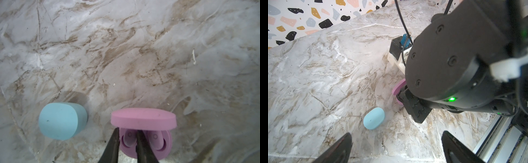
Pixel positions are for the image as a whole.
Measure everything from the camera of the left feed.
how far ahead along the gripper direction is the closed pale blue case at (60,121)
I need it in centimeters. 1.8
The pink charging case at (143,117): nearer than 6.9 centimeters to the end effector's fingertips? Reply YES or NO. YES.
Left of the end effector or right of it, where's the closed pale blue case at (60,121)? left
